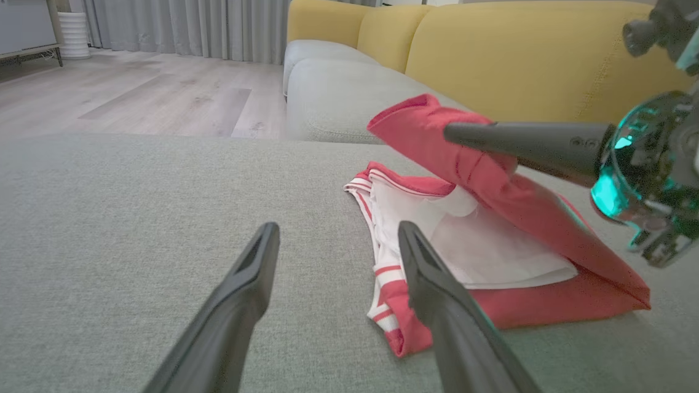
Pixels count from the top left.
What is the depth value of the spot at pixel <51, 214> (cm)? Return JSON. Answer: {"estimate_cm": 21.9}
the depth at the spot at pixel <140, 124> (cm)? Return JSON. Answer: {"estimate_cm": 136.2}
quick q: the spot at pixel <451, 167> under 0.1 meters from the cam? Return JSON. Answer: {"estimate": false}
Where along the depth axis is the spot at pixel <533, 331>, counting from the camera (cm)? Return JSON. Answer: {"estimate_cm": 19.8}
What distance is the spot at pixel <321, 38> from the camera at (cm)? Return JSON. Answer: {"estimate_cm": 254.1}
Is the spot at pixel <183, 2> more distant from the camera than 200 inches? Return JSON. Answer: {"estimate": false}
